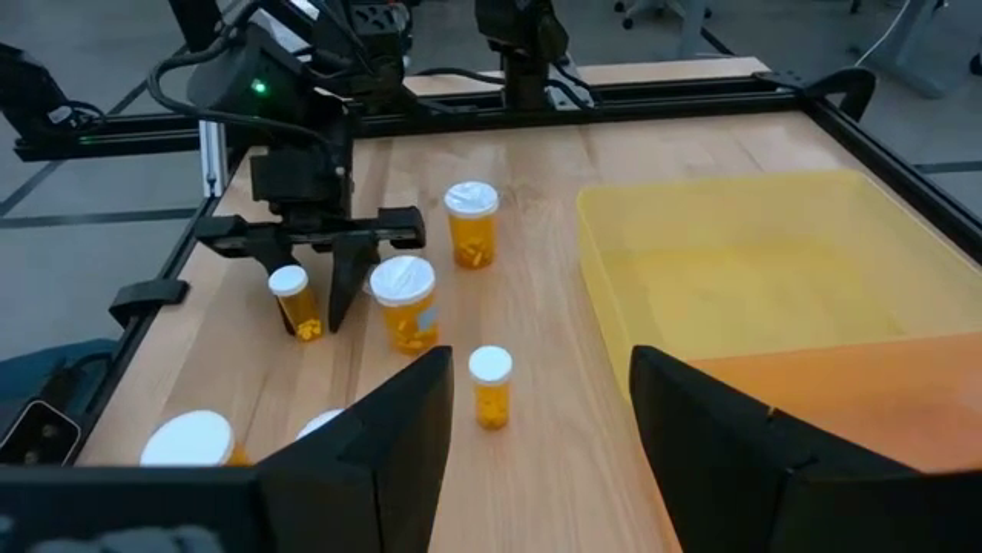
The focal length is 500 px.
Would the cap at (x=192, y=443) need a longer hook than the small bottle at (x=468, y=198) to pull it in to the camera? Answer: no
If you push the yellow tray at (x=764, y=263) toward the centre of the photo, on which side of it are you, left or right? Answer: right
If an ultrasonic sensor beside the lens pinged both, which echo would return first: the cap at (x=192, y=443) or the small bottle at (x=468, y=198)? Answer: the cap
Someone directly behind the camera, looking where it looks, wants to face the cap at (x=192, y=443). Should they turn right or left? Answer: left
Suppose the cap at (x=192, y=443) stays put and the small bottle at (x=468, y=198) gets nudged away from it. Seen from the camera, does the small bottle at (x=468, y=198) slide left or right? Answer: right
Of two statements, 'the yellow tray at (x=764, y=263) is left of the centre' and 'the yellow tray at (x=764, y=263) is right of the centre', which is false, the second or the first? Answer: the first
